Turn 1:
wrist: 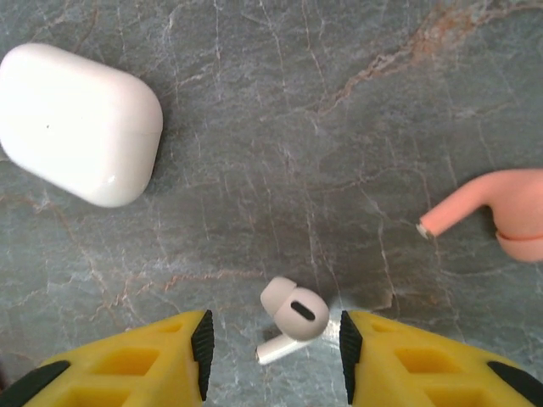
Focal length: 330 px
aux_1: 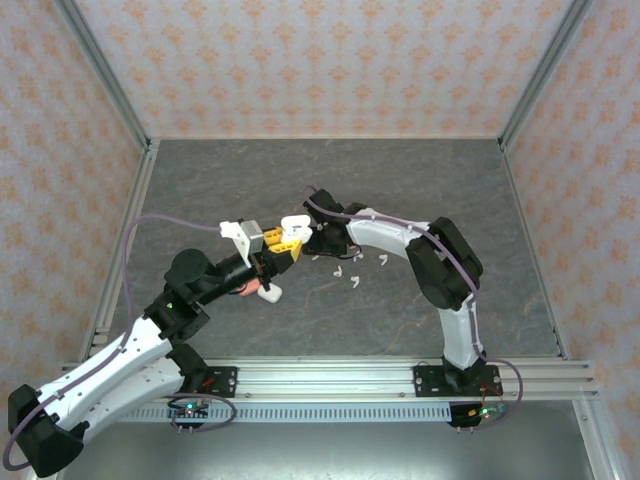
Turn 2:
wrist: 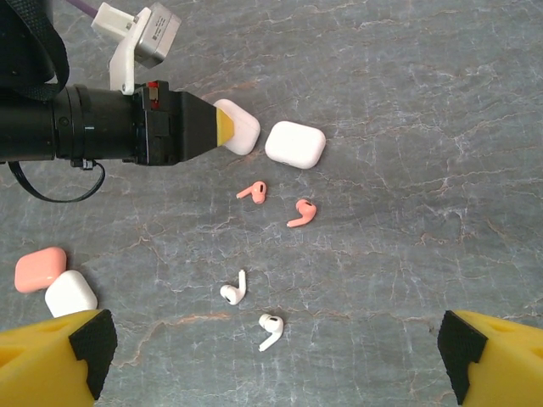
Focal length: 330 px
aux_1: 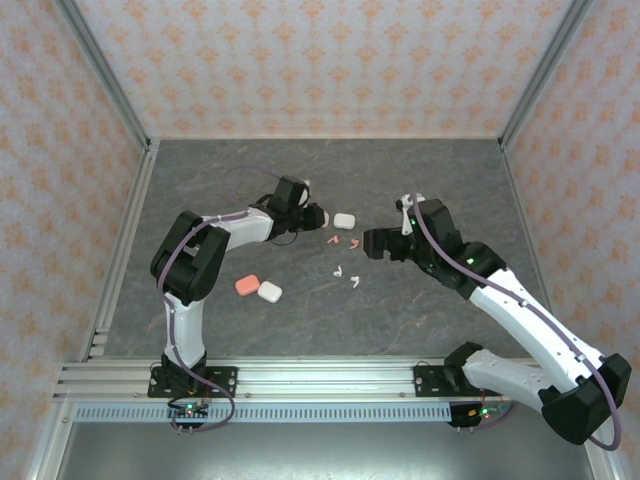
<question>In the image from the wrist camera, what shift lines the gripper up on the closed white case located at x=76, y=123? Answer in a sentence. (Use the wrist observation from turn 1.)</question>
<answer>To line the gripper up with the closed white case located at x=76, y=123, it should move 6.1 cm to the left and 5.0 cm up.</answer>
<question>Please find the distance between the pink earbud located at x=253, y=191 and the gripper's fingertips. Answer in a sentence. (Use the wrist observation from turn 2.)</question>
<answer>From the fingertips, the distance to the pink earbud located at x=253, y=191 comes to 24.9 cm.</answer>
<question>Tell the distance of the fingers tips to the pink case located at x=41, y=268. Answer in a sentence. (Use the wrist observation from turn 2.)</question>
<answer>From the end effector fingertips to the pink case located at x=41, y=268 it is 37.9 cm.</answer>
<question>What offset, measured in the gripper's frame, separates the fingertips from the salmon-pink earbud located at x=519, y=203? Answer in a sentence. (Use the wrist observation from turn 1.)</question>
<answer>The displacement from the fingertips to the salmon-pink earbud located at x=519, y=203 in the end-effector frame is 5.5 cm to the right, 3.9 cm up and 0.2 cm back.</answer>
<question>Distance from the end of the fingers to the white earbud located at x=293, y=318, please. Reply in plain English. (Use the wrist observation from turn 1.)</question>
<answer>Straight-line range from the fingertips to the white earbud located at x=293, y=318: 0.6 cm.</answer>
